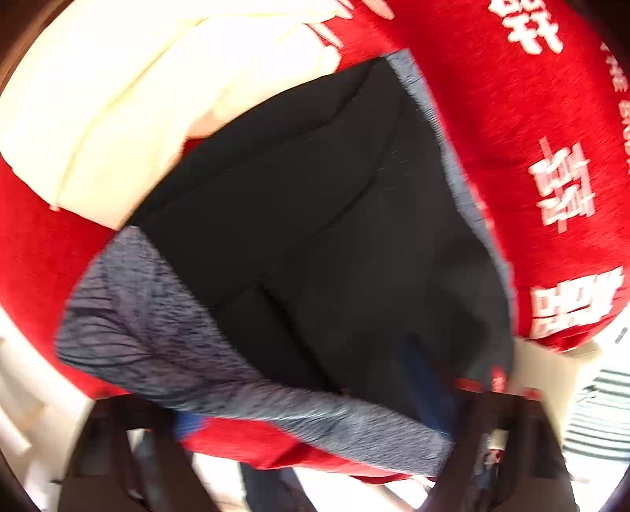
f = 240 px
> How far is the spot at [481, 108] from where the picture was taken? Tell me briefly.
It's about 248 mm away.
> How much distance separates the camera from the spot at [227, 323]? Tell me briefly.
I'd estimate 95 mm.
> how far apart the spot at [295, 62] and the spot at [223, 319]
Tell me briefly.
Just about 160 mm.
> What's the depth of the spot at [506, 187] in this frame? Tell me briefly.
That's 324 mm.
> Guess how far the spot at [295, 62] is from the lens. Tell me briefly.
About 116 mm from the camera.
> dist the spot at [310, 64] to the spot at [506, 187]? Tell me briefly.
Estimated: 402 mm.
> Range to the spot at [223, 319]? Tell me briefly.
94 mm, roughly.
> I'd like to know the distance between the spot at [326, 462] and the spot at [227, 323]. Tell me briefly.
About 202 mm apart.
